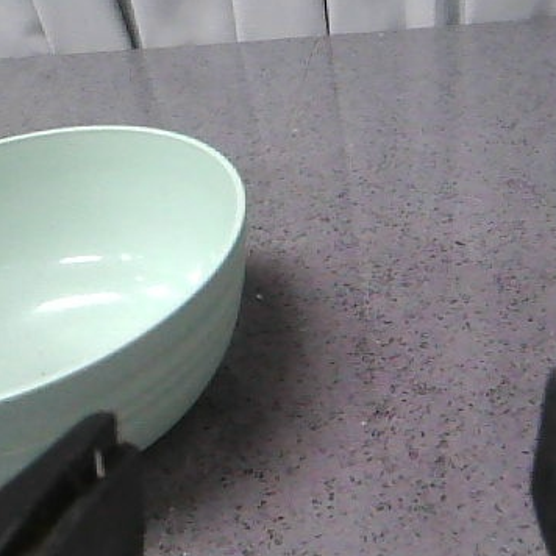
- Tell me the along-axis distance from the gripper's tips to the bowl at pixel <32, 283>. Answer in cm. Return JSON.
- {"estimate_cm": 27.2}
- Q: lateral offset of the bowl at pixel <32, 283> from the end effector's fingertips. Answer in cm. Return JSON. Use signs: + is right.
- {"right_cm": -15.4}
